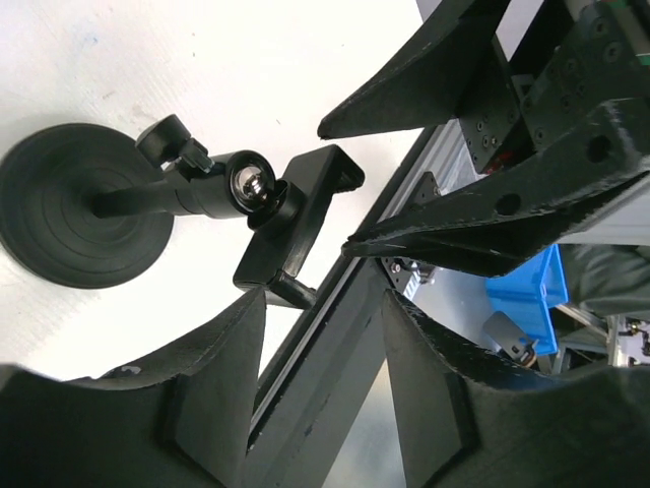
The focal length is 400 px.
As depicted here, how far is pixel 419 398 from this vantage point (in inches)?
3.42

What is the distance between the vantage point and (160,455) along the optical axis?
0.200ft

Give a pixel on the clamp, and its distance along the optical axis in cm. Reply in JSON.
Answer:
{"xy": [300, 219], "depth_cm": 16.6}

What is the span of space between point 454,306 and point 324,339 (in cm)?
35.4

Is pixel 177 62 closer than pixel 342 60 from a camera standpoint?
Yes

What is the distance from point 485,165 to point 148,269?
249mm

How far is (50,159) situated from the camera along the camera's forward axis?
249 millimetres

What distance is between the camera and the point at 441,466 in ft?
0.24

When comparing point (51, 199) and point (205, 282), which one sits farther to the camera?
point (205, 282)

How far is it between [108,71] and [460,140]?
24.12 inches

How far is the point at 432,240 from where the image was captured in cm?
18.0

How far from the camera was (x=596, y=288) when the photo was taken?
4.983 ft

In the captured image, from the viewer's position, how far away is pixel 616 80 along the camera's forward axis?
122mm

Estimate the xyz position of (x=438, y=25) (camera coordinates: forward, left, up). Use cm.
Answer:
(17.3, -4.9, 9.9)

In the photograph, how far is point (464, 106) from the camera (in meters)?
0.21

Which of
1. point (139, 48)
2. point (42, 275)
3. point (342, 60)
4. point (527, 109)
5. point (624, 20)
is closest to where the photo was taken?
point (624, 20)

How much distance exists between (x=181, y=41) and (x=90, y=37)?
0.232 ft

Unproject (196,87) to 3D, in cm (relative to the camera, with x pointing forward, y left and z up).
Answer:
(33.4, 11.0, 13.7)
